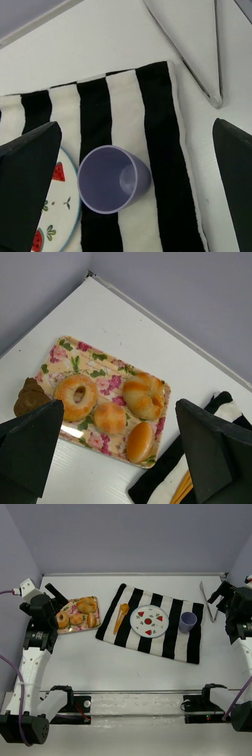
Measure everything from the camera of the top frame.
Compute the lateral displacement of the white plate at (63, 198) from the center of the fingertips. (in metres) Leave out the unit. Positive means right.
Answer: -0.125
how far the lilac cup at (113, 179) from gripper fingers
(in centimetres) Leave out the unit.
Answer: 27.0
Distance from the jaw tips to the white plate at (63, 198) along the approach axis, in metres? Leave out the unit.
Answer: 0.061
